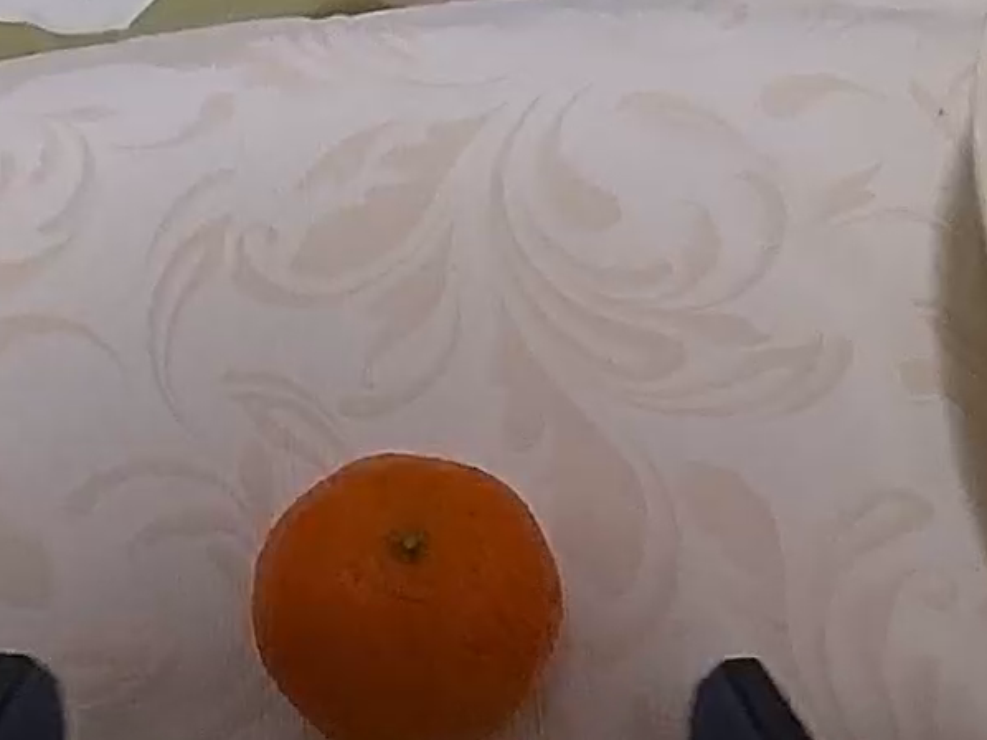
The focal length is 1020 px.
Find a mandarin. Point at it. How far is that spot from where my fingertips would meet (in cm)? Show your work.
Where the fingertips would meet: pixel (378, 692), depth ≈ 12.9 cm
Mandarin: pixel (410, 583), depth ≈ 10.6 cm
Forward = object depth - fingertip depth = 10.6 - 12.9 = -2.3 cm
Right of the fingertips ≈ 0.3 cm
Down from the fingertips ≈ -1.8 cm
Distance = √(forward² + right² + down²) = √((-2.3)² + 0.3² + (-1.8)²) = 2.9 cm
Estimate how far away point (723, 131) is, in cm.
16.9
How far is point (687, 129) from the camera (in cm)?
17.0
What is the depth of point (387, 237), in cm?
16.5
